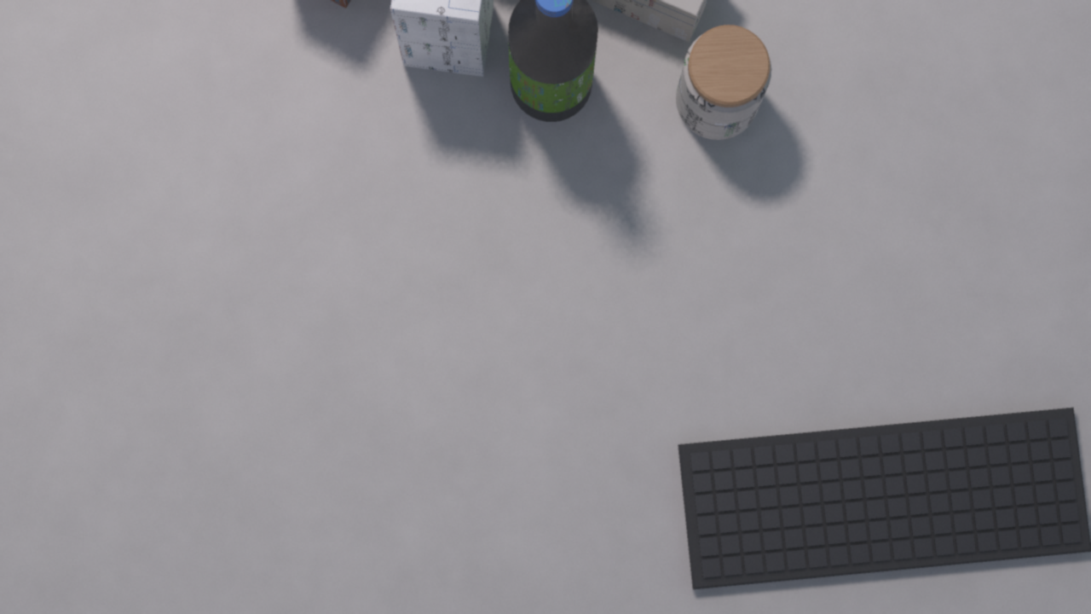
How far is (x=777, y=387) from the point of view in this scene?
2089mm

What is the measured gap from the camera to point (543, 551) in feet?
6.78

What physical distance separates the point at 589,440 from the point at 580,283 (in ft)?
0.47

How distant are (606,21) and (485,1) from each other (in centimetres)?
17.9

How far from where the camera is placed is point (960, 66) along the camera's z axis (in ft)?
6.99

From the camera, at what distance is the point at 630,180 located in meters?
2.11

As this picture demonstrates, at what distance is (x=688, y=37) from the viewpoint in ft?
6.95

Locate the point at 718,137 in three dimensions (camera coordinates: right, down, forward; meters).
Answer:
(0.158, -0.154, 2.105)

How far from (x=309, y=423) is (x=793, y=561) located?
0.45 metres

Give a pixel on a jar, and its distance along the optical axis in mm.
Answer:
(723, 82), 1986 mm

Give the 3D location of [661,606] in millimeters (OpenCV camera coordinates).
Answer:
(104, 268, 2061)

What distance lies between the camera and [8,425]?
6.824 feet

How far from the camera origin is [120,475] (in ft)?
6.81

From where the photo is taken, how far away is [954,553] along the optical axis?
2.05 meters

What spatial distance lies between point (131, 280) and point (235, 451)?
0.18 metres
